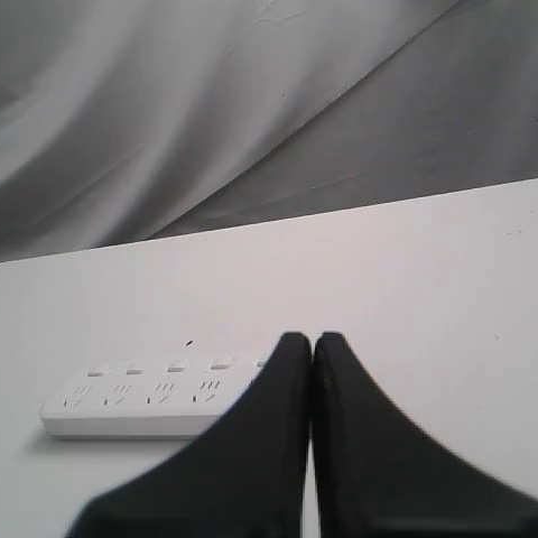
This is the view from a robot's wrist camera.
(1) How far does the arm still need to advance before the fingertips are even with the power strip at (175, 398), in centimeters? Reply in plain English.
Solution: In the gripper's forward direction, the gap from the tips to the power strip at (175, 398) measures 25.6 cm.
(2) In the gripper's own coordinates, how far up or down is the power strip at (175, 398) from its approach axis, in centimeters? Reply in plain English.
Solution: The gripper's vertical error to the power strip at (175, 398), expressed in its own frame, is 18.3 cm down.
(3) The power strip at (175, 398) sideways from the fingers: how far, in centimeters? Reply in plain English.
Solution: Compared with the fingertips, the power strip at (175, 398) sits off to the side by 9.7 cm left.
